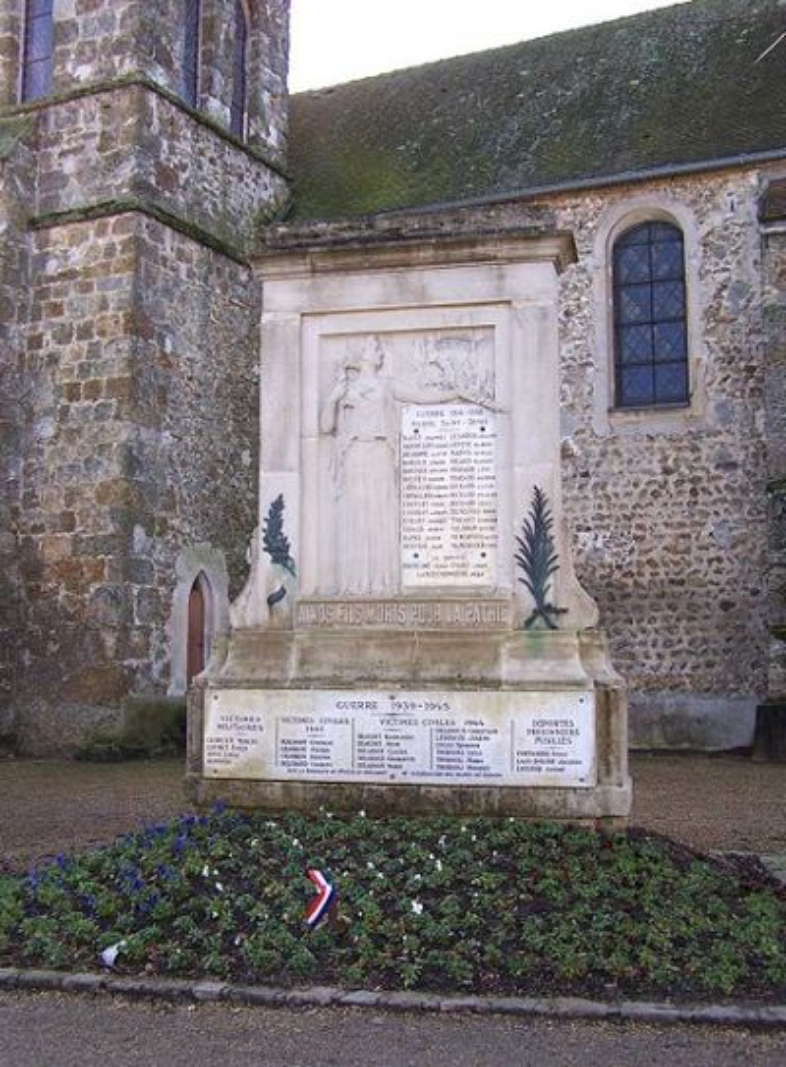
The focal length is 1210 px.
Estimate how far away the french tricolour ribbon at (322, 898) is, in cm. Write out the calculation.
Opposite edges: (317, 869), (315, 927)
Actual size ≈ 24.2 cm
Size in the image = √((317 - 315)² + (927 - 869)²) = 58 px
Depth = focal length · actual size / size in the image = 1210 · 24.2 / 58 = 504.9 cm
